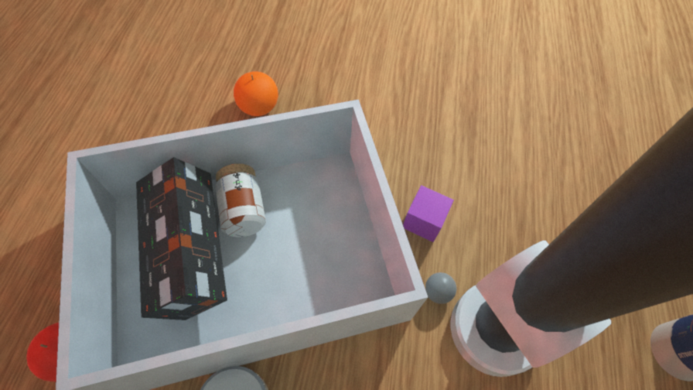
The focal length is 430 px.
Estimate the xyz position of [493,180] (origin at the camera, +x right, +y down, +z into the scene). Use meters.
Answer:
(0.244, -0.024, 0.711)

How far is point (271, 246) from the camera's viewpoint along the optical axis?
2.102ft

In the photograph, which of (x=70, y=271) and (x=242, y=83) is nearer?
(x=70, y=271)

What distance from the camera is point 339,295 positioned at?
1.997 ft

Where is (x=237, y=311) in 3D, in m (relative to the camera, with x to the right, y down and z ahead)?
(-0.150, 0.161, 0.594)

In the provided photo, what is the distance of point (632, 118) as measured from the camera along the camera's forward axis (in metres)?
0.78

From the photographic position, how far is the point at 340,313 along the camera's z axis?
481mm

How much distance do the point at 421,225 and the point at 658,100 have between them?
21.81 inches

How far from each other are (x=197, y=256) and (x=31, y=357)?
0.22 meters

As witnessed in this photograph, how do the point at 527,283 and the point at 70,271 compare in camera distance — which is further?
the point at 70,271

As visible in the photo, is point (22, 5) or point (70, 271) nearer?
point (70, 271)

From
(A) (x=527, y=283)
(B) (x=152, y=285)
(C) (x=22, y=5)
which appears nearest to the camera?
(A) (x=527, y=283)

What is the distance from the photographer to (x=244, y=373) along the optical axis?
0.53 metres

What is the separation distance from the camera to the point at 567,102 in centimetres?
79.7

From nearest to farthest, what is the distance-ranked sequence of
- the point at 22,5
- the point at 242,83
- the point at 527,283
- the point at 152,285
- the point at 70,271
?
the point at 527,283
the point at 70,271
the point at 152,285
the point at 242,83
the point at 22,5

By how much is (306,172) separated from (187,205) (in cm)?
20.2

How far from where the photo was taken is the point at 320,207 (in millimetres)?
674

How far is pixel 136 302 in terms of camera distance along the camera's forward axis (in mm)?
595

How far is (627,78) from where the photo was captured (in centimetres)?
83.1

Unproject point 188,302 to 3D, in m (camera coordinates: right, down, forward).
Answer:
(-0.194, 0.132, 0.527)

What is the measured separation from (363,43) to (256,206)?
1.404 feet

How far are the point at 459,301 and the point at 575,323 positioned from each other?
24.2 cm

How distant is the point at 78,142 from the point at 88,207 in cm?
21.2
